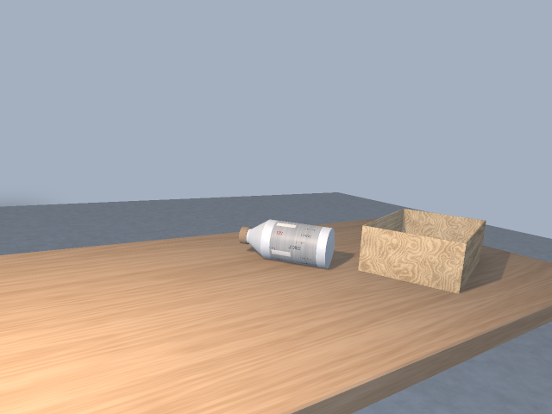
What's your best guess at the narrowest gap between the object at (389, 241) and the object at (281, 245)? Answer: ~4.7cm.
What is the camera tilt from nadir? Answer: ~80°.
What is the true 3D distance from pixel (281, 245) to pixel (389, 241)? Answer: ~17.1cm.
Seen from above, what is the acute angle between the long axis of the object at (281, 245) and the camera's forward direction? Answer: ~71°.
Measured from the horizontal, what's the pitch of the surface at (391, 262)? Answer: ~90°.
